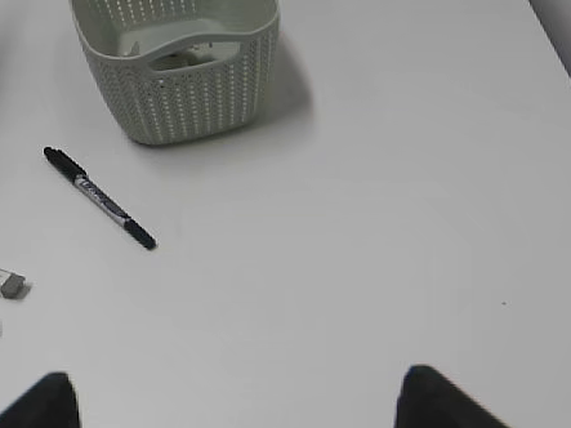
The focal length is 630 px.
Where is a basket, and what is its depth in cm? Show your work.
Position in the image: (182, 67)
Opposite edges: (92, 72), (271, 72)
Span in the image = 271 - 92 = 179 px
True span ≈ 13.7 cm
Depth = focal length · true span / span in the image = 630 · 13.7 / 179 = 48.2 cm
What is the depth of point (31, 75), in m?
0.59
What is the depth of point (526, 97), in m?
0.53
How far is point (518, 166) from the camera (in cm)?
48.0
